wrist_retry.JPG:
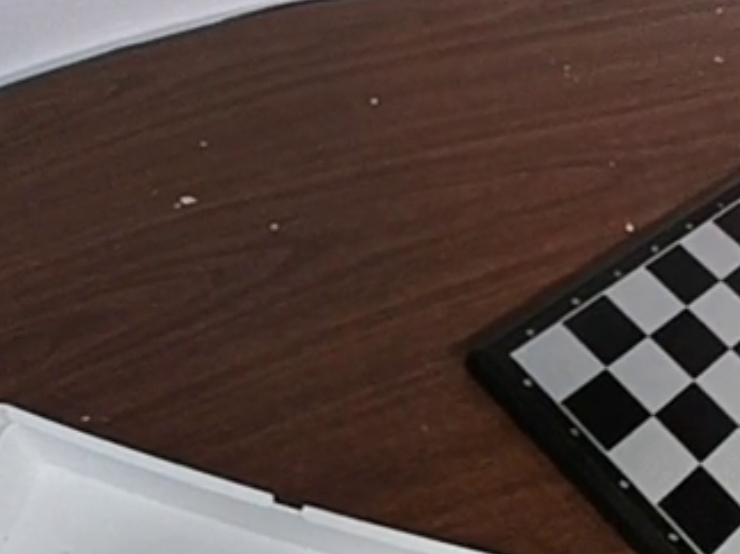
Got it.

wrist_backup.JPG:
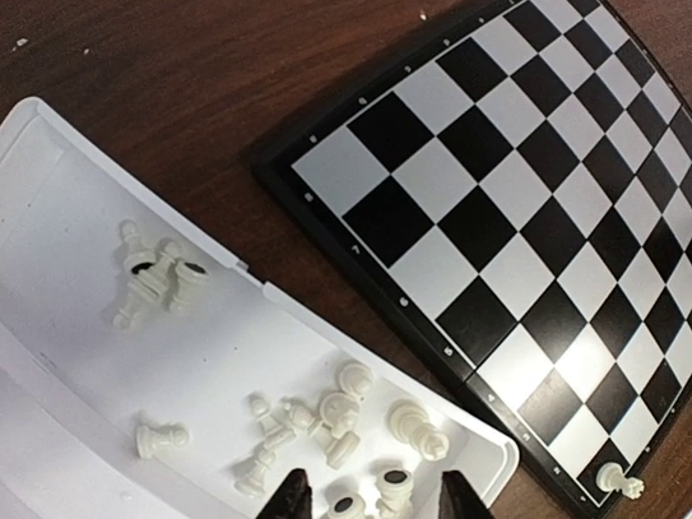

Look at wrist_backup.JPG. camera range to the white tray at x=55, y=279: 0.182 metres
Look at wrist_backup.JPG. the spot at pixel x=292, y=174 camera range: 0.191 metres
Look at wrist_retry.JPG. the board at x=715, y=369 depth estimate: 0.347 metres
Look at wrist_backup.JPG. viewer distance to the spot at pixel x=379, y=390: 0.197 metres
